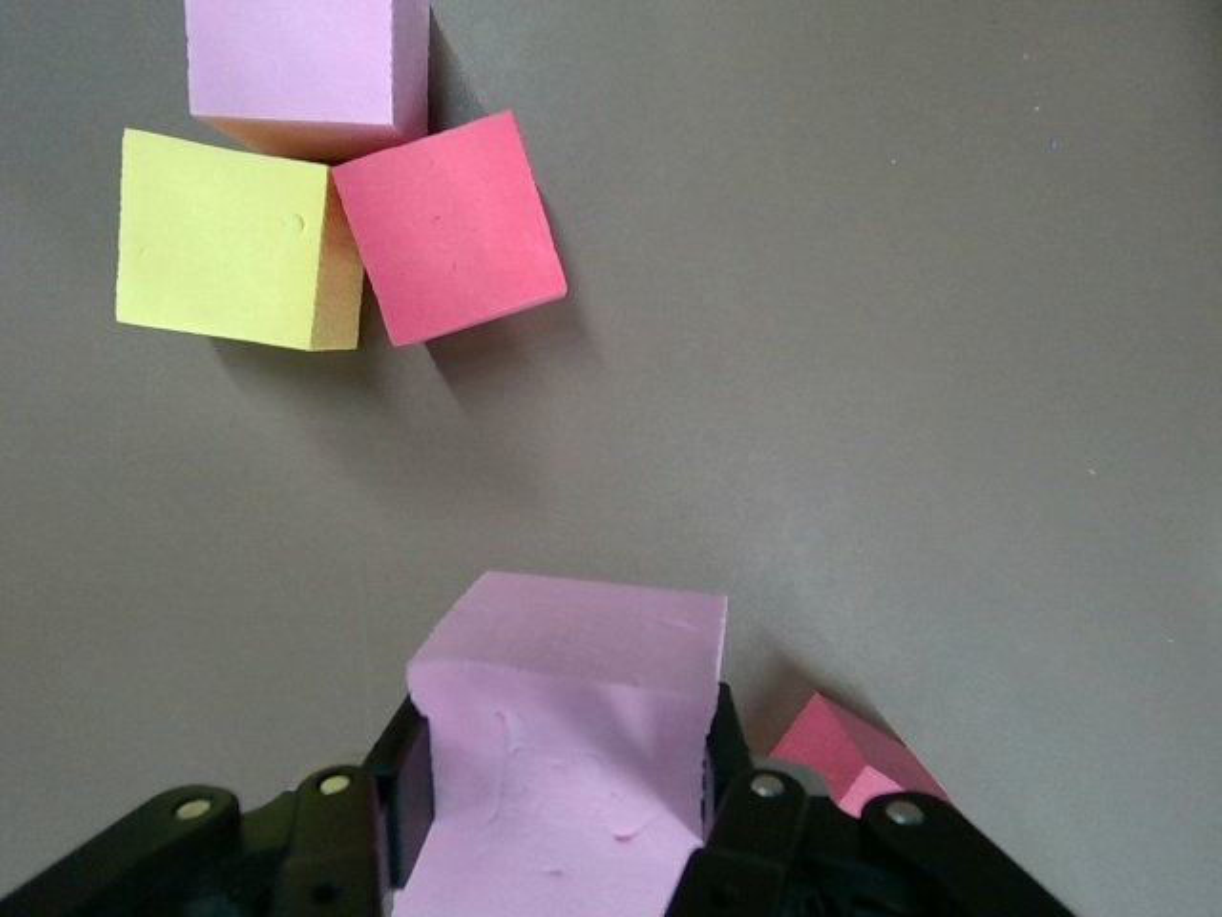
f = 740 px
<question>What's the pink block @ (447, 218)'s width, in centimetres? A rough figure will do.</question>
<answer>6 centimetres</answer>
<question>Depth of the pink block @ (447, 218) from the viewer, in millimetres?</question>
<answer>239 millimetres</answer>
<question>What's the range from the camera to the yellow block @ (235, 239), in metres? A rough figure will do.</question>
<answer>0.23 metres</answer>
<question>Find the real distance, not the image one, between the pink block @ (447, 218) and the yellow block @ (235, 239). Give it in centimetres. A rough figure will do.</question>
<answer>7 centimetres</answer>
